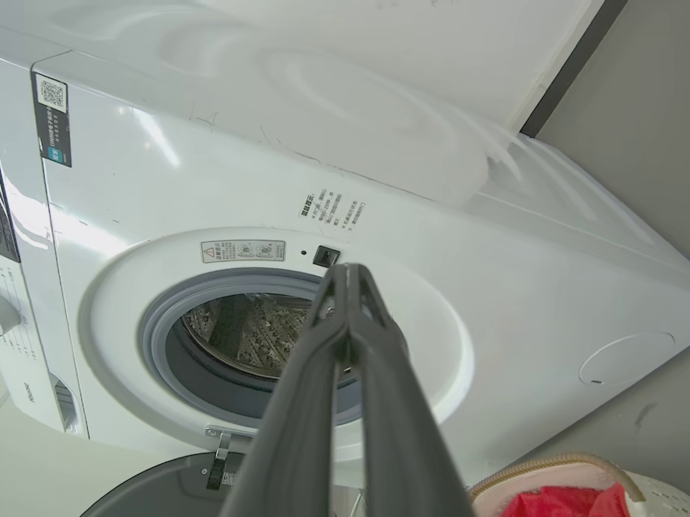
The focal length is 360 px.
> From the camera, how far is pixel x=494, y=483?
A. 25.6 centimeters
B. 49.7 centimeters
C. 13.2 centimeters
B
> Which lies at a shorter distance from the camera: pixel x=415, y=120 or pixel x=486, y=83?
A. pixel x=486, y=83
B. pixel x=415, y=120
B
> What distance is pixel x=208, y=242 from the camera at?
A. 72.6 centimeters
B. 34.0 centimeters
B
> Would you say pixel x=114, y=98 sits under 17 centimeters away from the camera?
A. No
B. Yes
A
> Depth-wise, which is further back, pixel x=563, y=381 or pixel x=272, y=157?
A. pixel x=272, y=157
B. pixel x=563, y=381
B
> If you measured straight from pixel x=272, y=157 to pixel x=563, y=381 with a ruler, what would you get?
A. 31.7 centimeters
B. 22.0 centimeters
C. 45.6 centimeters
C
